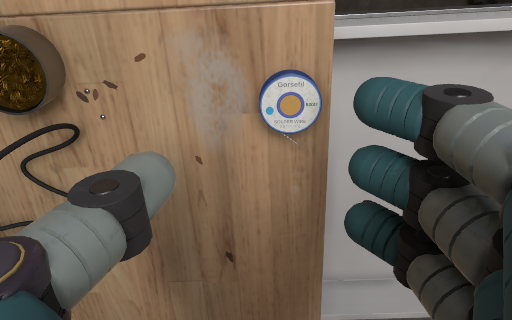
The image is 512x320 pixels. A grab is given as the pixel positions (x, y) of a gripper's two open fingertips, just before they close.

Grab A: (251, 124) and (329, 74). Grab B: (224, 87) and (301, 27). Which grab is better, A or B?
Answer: A

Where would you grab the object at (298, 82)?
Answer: [[248, 110], [331, 90]]

